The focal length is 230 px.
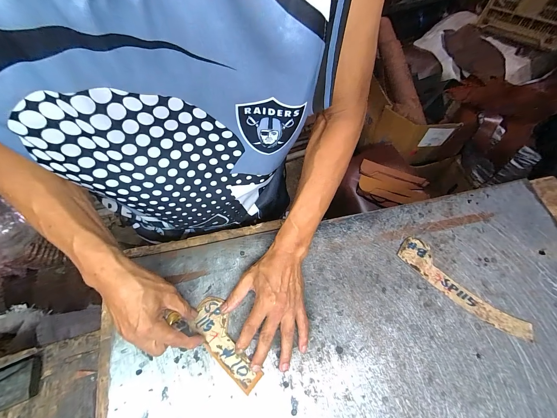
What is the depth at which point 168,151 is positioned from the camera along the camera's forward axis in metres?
0.235

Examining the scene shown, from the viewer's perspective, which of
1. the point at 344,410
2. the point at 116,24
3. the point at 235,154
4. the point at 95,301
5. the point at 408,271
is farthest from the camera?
the point at 95,301

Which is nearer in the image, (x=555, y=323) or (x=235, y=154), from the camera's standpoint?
(x=235, y=154)

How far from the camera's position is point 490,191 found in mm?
439

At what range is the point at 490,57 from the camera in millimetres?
1277

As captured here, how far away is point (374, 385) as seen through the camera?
32.0cm

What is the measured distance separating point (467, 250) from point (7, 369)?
0.739 meters

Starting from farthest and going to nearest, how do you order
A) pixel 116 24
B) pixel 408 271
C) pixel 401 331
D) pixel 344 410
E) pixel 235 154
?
pixel 408 271
pixel 401 331
pixel 344 410
pixel 235 154
pixel 116 24

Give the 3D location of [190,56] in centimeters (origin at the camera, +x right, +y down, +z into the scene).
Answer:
(-6.2, -10.9, 16.6)

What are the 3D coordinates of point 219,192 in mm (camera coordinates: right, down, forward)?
(-79, -21, 311)

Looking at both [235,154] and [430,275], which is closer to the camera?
[235,154]

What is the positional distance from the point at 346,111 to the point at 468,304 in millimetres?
351

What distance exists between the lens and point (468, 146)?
1.210 m

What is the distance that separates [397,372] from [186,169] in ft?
1.275

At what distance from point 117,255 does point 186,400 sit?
214mm

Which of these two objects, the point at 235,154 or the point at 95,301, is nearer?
the point at 235,154

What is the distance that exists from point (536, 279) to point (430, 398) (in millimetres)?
266

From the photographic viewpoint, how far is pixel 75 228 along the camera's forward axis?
279mm

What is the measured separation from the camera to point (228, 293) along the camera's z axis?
1.215 ft

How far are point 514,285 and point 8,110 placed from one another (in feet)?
2.089

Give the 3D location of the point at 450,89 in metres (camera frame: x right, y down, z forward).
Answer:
(1.006, -0.699, 1.371)

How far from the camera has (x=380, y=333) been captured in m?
0.348

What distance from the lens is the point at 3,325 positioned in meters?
0.593
